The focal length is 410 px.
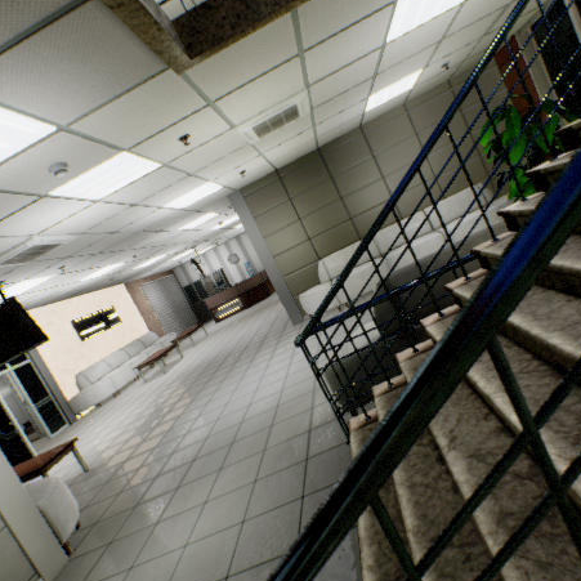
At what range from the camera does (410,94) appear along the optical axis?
8.03m

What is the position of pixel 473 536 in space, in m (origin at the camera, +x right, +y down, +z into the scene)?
(0.72, 0.97, 1.60)

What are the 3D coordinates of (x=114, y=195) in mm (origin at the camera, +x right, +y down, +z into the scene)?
(-2289, -1247, 5478)

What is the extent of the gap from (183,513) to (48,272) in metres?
6.26

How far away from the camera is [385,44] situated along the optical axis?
189 inches

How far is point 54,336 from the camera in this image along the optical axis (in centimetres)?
1225

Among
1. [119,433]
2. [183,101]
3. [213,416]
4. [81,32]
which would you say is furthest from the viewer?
[119,433]

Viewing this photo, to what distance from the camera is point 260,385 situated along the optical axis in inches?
246

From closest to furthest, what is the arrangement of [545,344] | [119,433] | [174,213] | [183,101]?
1. [545,344]
2. [183,101]
3. [119,433]
4. [174,213]

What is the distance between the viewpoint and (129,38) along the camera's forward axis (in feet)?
8.59

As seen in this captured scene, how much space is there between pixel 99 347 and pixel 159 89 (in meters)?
12.2

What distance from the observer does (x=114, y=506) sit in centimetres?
460

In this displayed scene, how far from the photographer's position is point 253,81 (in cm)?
408

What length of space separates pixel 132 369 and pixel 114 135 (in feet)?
35.6

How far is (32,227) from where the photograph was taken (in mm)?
5220

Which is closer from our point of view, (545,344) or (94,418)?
(545,344)

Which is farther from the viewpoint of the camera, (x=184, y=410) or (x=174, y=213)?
(x=174, y=213)

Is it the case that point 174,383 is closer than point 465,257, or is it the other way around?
point 465,257

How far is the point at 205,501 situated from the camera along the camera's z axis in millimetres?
3703

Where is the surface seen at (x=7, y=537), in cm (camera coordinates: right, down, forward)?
(-237, 207, 357)

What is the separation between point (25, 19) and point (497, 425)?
304 centimetres

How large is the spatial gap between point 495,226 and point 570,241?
125 cm

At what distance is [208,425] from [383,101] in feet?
20.6
